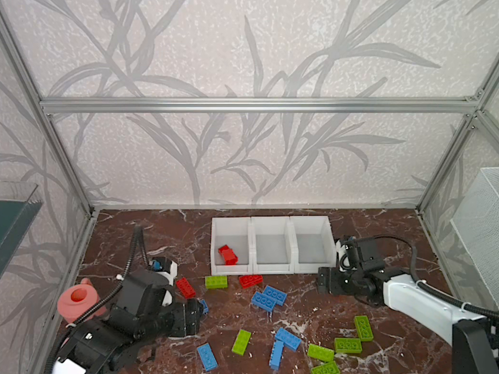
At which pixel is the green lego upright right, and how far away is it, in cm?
(365, 334), 91.6 cm
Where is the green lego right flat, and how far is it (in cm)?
(342, 344), 89.6 cm
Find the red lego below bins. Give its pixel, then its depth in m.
(248, 281), 1.021 m
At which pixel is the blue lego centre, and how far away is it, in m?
(291, 340), 0.913 m
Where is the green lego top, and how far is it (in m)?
(212, 283), 1.017 m
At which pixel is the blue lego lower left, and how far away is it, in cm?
(205, 354), 89.8 cm
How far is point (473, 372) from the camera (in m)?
0.460
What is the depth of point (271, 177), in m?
1.184
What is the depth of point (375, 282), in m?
0.680
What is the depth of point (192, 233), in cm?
116.7
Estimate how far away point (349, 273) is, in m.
0.815
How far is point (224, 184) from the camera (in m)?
1.200
